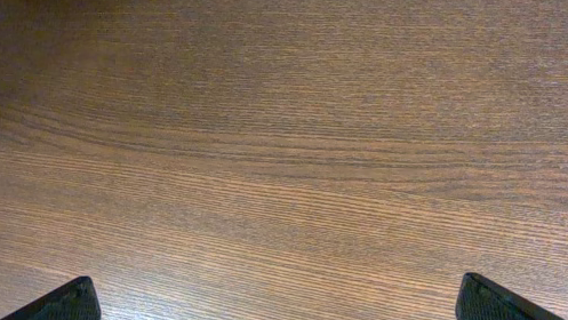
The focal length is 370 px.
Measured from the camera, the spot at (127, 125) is 0.305 m away.
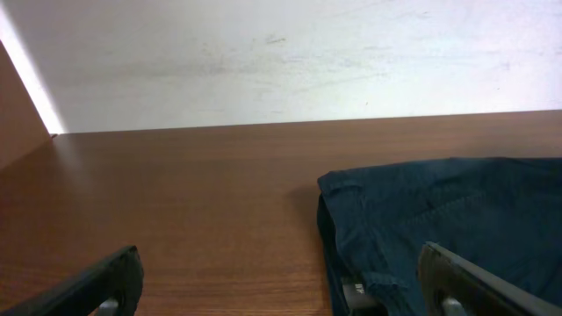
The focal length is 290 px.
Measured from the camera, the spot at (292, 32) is 0.540 m away.
